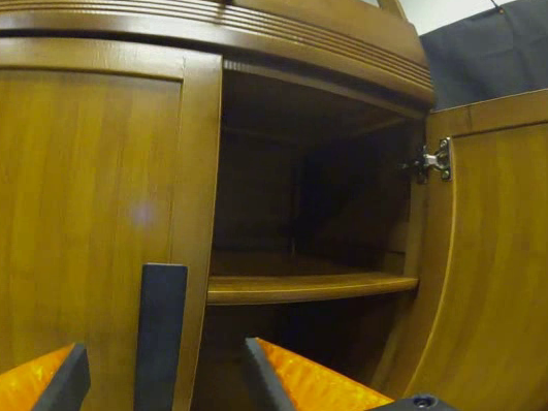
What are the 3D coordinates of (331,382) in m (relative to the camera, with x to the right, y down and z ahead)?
(0.028, 0.075, 0.110)

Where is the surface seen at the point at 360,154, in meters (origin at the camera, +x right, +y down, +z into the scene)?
(0.139, -0.086, 0.500)

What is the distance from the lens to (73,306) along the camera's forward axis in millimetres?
199

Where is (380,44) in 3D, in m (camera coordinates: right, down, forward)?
(0.141, -0.203, 0.334)

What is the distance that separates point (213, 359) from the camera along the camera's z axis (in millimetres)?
621

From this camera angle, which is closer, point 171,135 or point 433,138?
point 171,135

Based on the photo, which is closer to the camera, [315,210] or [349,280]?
[349,280]

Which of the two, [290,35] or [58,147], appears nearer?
[58,147]

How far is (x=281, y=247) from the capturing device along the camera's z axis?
0.669 meters

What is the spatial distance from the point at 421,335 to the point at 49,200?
0.410 m

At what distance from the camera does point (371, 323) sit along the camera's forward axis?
17.19 inches

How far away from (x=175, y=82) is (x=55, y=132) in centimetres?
10.5

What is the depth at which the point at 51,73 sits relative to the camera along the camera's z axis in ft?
0.616

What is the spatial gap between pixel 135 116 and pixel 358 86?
0.749 ft

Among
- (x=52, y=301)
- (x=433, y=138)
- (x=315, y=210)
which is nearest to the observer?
(x=52, y=301)

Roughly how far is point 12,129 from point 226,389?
0.560 metres

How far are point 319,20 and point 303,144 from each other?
0.335m

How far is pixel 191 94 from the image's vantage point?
9.48 inches

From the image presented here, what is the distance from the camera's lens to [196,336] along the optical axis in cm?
24.3

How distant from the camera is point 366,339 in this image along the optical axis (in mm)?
437

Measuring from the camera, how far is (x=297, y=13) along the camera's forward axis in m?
0.291

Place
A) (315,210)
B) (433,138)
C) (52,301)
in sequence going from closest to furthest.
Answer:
(52,301) < (433,138) < (315,210)

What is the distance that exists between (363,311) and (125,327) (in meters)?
0.352
